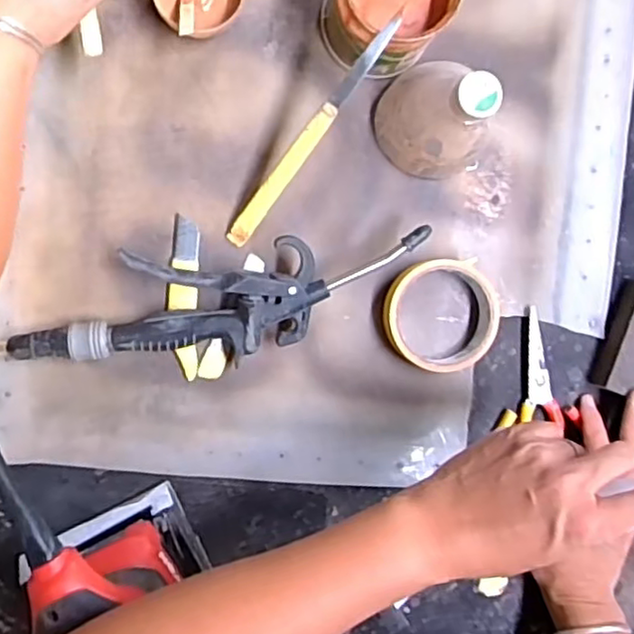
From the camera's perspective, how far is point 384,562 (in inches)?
15.43

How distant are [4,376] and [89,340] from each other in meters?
0.073

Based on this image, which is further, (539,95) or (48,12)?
(539,95)

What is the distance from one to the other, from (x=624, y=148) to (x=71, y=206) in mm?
456

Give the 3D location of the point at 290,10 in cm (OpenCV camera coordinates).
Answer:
(-2.1, -24.5, 52.5)

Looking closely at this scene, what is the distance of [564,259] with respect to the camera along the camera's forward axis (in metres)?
0.568

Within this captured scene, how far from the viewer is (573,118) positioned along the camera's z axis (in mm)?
557

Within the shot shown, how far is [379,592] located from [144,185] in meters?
0.339

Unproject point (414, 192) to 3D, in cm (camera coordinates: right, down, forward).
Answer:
(8.1, -10.2, 54.5)

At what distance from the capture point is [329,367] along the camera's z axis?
1.795ft

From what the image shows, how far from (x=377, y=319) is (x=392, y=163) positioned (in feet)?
0.420

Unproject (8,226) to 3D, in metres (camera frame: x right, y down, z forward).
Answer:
(-0.207, -0.061, 0.446)

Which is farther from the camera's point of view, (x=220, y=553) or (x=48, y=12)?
(x=220, y=553)

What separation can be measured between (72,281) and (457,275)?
307 millimetres

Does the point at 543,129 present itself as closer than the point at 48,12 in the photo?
No

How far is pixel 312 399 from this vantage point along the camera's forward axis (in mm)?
545

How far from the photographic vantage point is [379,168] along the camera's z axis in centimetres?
54.4

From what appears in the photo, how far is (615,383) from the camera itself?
563 mm

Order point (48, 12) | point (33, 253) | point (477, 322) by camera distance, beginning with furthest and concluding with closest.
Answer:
point (477, 322)
point (33, 253)
point (48, 12)

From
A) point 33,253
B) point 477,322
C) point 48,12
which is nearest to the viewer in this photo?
point 48,12

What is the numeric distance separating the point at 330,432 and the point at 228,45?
0.320 m

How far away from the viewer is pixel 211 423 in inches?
21.23

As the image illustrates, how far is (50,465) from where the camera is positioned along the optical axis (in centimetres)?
51.9
